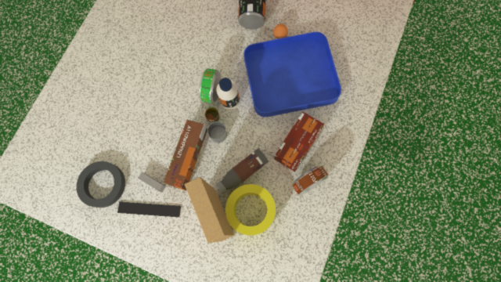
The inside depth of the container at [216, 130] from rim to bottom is 3.2 cm.
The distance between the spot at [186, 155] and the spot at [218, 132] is 10.5 cm.
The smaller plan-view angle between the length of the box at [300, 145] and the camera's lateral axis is 57°.
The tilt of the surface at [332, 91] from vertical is 89°.
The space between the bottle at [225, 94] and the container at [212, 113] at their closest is 2.0 cm.
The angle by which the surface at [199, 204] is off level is 0°.
